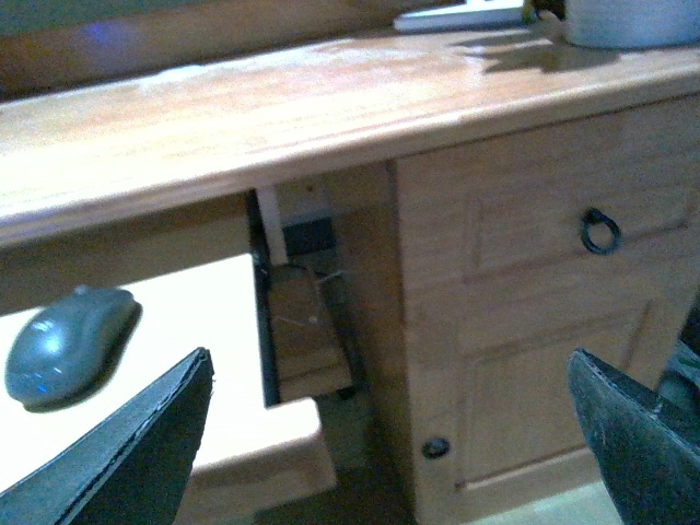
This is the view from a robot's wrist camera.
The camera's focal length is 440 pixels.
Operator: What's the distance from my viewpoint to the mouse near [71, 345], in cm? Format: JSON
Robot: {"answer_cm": 24.0}
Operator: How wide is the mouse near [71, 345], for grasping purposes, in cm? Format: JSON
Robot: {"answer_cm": 5.1}
